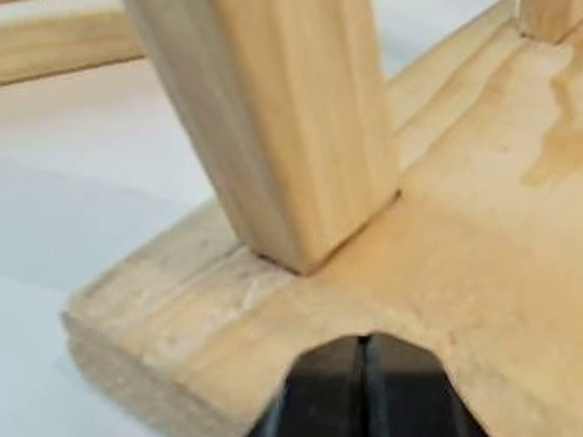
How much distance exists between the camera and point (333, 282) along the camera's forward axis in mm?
117

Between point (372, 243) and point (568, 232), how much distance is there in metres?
0.05

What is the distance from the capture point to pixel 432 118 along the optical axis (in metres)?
0.17

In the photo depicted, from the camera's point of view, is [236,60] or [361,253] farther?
[361,253]

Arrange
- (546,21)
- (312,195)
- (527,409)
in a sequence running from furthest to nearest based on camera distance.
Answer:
(546,21) → (312,195) → (527,409)

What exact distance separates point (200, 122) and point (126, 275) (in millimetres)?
37

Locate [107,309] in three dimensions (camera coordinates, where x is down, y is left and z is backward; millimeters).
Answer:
(18, 37, -115)

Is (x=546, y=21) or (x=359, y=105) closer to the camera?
(x=359, y=105)

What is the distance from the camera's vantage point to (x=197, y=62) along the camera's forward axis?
0.10m

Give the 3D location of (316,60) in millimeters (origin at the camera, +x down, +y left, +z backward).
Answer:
(-28, -5, -111)

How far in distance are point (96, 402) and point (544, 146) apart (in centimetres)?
13.4

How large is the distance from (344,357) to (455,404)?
0.02m

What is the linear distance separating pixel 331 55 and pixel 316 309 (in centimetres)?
4.8

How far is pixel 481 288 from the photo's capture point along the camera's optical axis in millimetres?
115

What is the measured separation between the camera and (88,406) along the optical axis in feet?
0.41

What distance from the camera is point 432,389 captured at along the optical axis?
72mm

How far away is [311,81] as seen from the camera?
111mm

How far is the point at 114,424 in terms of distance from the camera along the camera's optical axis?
4.84 inches

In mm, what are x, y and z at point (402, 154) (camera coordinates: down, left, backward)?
(-17, -31, -159)

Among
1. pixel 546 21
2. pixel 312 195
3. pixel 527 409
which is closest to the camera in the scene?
pixel 527 409

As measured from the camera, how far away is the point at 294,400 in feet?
0.23

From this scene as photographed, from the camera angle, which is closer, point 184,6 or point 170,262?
point 184,6
